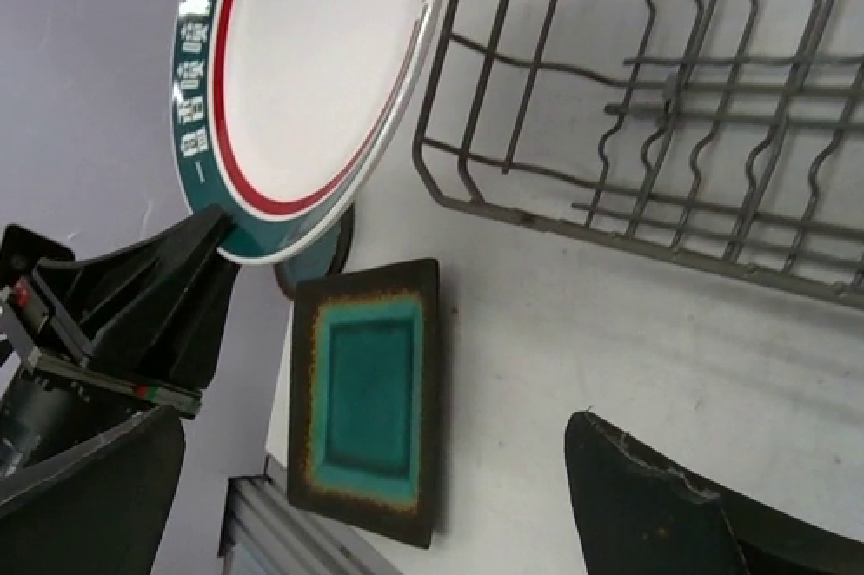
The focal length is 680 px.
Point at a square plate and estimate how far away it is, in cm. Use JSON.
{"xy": [364, 393], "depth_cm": 56.8}
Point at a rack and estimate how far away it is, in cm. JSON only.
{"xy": [724, 99], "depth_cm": 33.3}
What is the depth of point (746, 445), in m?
0.323
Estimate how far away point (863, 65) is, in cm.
28.5
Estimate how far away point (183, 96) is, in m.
0.330
